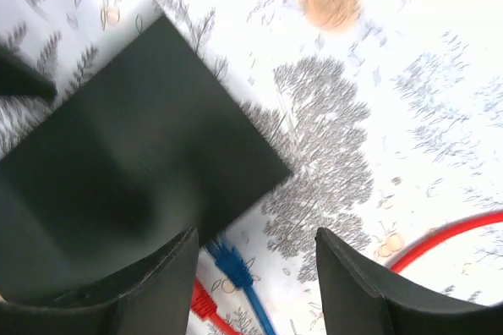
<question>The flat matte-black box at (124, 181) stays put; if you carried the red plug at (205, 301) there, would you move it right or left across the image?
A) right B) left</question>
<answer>B</answer>
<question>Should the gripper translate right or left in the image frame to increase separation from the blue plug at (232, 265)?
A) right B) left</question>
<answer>A</answer>
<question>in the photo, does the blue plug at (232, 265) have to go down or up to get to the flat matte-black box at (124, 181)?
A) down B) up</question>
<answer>B</answer>
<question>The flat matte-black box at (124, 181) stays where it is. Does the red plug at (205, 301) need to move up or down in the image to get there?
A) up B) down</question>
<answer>A</answer>
